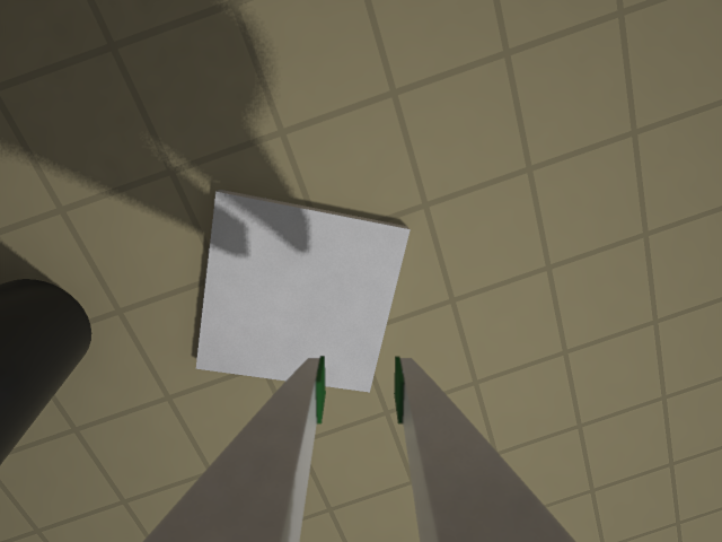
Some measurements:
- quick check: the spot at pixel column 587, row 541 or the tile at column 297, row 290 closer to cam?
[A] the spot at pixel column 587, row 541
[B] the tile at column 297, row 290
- B
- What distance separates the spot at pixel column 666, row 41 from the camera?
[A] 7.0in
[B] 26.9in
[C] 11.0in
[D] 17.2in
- A
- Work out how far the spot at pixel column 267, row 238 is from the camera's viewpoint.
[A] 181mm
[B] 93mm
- A
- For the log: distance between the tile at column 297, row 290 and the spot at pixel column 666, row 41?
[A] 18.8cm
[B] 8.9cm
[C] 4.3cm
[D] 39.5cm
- A
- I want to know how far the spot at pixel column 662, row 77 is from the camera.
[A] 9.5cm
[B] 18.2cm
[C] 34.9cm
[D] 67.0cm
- B
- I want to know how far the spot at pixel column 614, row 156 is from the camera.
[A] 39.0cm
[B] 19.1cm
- B
